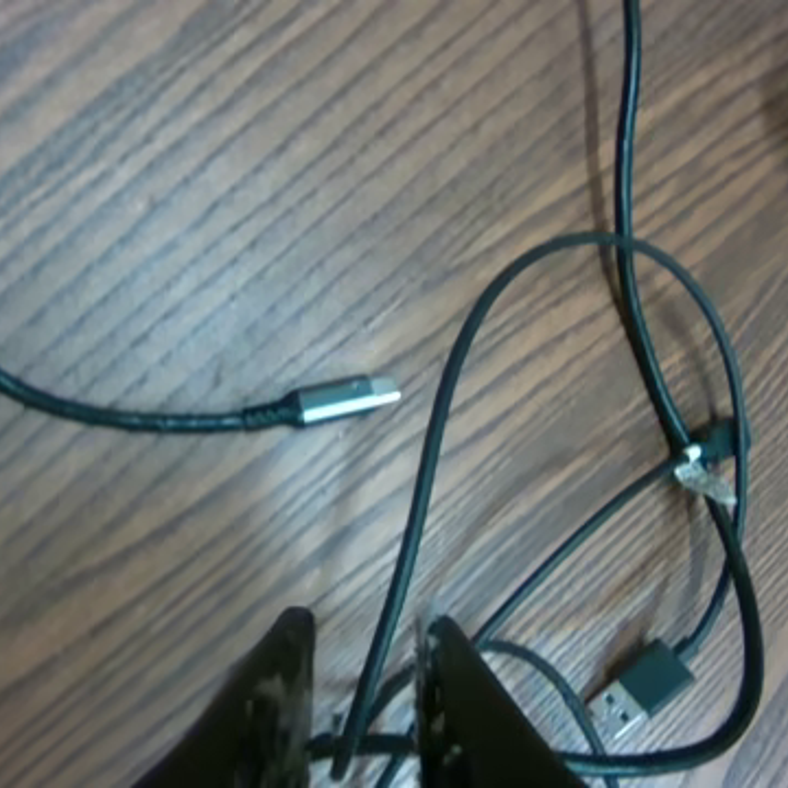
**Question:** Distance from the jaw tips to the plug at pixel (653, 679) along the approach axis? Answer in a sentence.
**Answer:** For the fingertips to be even with the plug at pixel (653, 679), the arm must advance 8.0 cm.

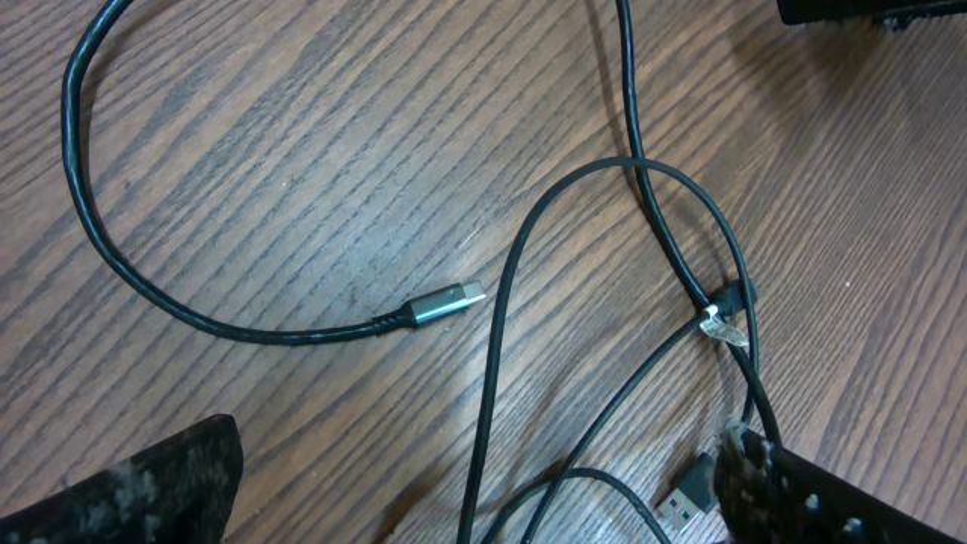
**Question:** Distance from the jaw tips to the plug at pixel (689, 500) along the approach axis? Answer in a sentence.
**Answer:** For the fingertips to be even with the plug at pixel (689, 500), the arm must advance 6.1 cm.

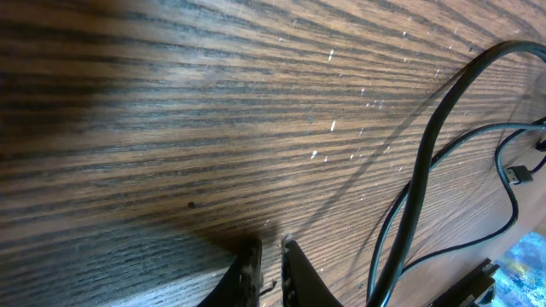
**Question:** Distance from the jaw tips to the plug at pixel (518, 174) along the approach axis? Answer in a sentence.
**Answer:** For the fingertips to be even with the plug at pixel (518, 174), the arm must advance 13.5 cm.

